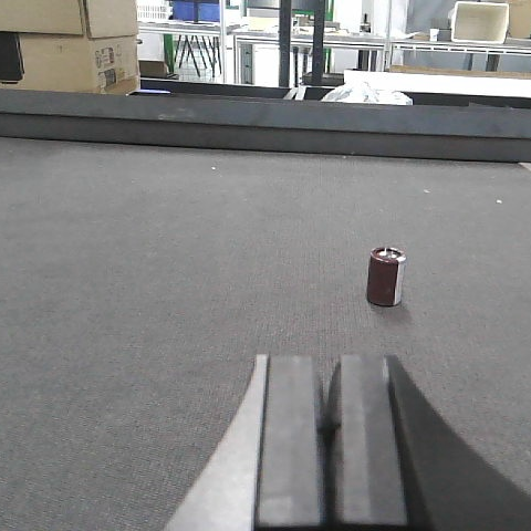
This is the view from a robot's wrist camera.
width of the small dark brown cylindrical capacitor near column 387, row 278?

1.1 in

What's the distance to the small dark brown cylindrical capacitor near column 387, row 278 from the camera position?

17.5 in

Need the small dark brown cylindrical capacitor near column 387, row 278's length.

2.0 in

